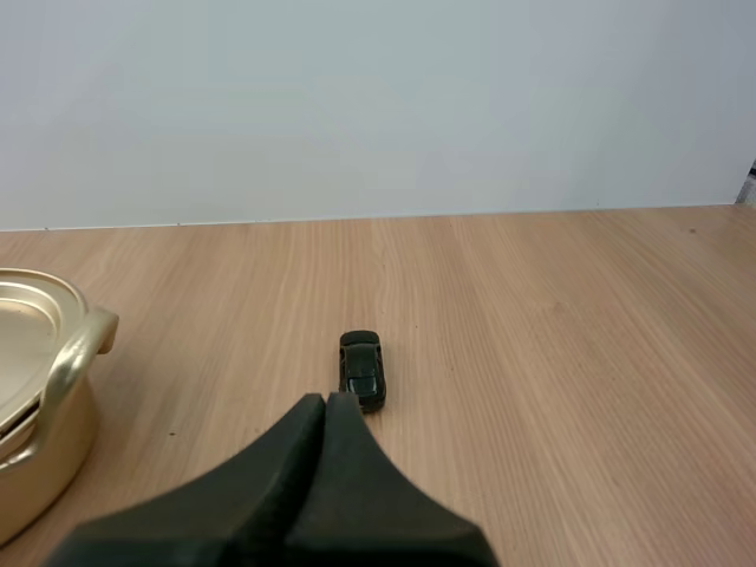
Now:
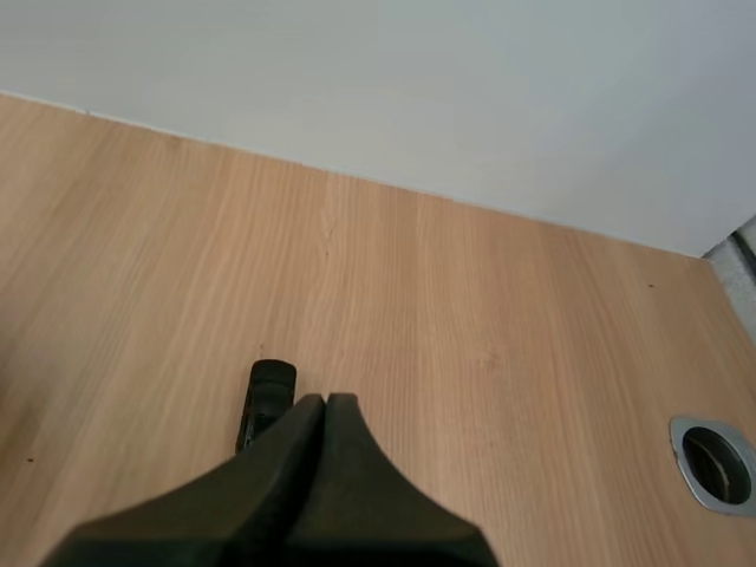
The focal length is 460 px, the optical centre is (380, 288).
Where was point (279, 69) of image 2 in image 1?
[313, 143]
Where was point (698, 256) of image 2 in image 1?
[732, 203]
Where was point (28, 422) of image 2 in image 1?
[166, 411]
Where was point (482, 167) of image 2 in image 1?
[495, 175]
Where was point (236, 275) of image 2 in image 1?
[312, 293]
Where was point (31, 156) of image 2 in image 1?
[143, 257]
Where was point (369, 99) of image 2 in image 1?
[386, 146]
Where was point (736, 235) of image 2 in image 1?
[754, 172]
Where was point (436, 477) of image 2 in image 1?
[534, 397]
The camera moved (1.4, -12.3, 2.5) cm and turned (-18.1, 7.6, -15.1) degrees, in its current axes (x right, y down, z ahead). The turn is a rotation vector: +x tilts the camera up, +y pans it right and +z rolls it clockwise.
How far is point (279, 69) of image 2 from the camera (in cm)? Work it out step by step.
Same point in image 1: (313, 143)
Lens distortion: small
Without the rotation = (313, 143) rotated by (18.1, -7.6, 15.1) degrees = (302, -72)
Shift in y = -72 - 69 = -141 px
Pixels from centre = -72 - 288 = -360 px
Depth = (focal length * move down - pixels from centre * move ahead) / shift = (460 * (-12.3) - (-360) * 2.5) / (-141) = (-5658 - (-900)) / (-141) = -4758 / (-141) = 33.7 cm
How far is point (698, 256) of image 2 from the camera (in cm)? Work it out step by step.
Same point in image 1: (732, 203)
Lens distortion: small
Without the rotation = (732, 203) rotated by (18.1, -7.6, 15.1) degrees = (694, 147)
Shift in y = 147 - 256 = -109 px
Pixels from centre = 147 - 288 = -141 px
Depth = (focal length * move down - pixels from centre * move ahead) / shift = (460 * (-12.3) - (-141) * 2.5) / (-109) = (-5658 - (-352.5)) / (-109) = -5305.5 / (-109) = 48.7 cm
